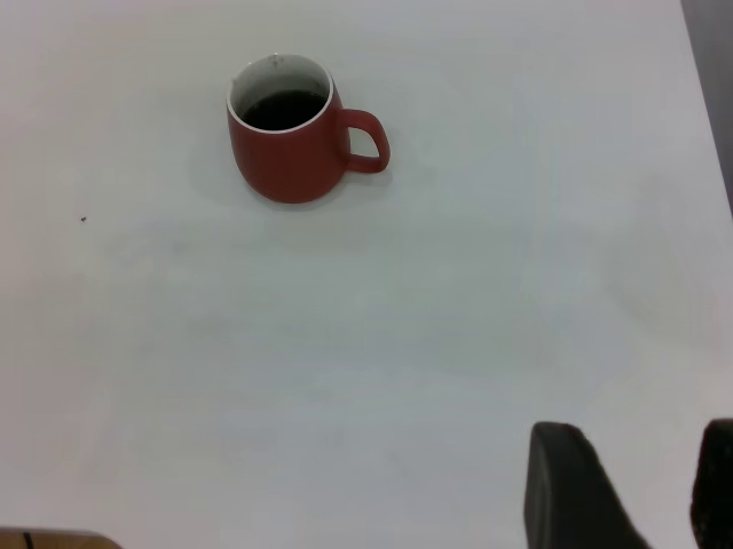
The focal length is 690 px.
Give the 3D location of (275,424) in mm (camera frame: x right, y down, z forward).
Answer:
(-59, 102, 490)

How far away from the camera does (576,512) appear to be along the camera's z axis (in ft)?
0.301

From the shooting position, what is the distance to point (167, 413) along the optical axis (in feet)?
1.625

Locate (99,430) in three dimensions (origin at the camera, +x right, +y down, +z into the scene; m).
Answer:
(-0.182, 0.105, 0.491)

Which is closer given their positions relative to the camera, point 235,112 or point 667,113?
point 235,112

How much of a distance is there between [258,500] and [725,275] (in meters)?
0.387

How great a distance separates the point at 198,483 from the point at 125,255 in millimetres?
197

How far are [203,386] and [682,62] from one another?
20.35 inches

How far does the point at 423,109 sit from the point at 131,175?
262mm

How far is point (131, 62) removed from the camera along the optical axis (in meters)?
0.662

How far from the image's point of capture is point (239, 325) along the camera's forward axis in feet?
1.730

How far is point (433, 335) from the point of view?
1.708 feet

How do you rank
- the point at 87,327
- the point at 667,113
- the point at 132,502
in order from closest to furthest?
the point at 132,502, the point at 87,327, the point at 667,113

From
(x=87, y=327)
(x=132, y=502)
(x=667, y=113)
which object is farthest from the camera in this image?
(x=667, y=113)

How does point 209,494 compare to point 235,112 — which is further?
point 235,112

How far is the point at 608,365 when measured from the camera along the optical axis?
507mm

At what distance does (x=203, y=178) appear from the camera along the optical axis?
595 mm

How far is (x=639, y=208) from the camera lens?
0.573 m

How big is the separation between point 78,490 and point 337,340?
0.664 ft

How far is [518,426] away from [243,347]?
0.206 m

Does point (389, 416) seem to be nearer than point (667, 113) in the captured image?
Yes

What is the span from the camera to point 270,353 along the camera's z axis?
1.691 feet

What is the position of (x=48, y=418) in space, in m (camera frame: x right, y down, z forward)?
(-0.220, 0.097, 0.496)
